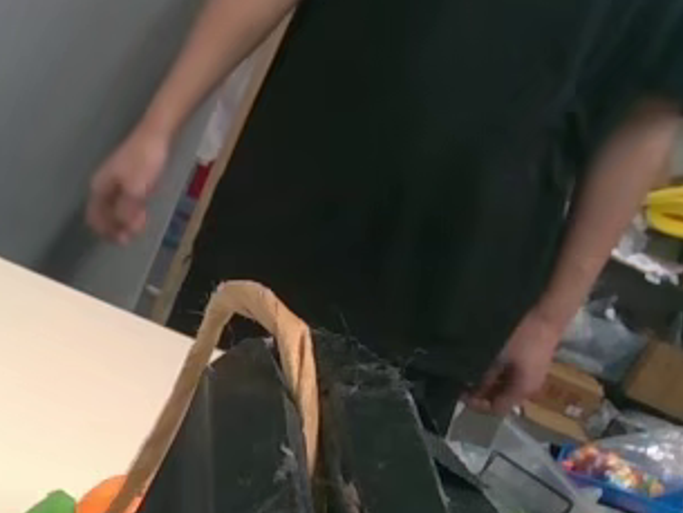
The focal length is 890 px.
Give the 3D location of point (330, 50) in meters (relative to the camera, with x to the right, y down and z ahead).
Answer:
(-0.014, -0.205, 0.901)

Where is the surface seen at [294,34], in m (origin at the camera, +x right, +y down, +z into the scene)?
(-0.051, -0.229, 0.928)

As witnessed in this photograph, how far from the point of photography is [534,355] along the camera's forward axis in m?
1.003

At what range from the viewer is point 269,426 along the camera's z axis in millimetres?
71

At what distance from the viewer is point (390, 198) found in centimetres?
91.4

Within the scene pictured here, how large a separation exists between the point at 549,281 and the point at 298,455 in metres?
0.959

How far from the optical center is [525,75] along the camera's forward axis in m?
0.894

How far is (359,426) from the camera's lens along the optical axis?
0.240 ft

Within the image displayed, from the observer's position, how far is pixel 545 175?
0.940 meters

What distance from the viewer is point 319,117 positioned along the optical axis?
910mm

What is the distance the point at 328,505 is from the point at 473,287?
2.924ft

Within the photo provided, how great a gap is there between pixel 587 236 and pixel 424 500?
0.952 meters

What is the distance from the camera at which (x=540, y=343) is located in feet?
3.291

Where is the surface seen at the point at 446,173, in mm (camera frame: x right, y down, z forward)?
(101, -81, 907)

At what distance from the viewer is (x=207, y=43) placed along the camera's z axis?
887 millimetres
